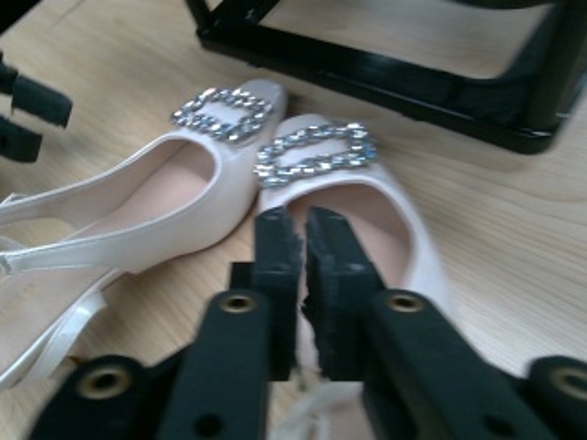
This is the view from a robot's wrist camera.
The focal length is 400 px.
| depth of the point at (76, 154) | 30.6 cm |
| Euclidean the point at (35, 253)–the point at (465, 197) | 20.0 cm |
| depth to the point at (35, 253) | 15.3 cm |
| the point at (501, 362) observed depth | 16.9 cm |
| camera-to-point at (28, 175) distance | 31.1 cm |
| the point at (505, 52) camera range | 24.5 cm |
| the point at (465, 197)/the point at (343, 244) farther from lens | the point at (465, 197) |
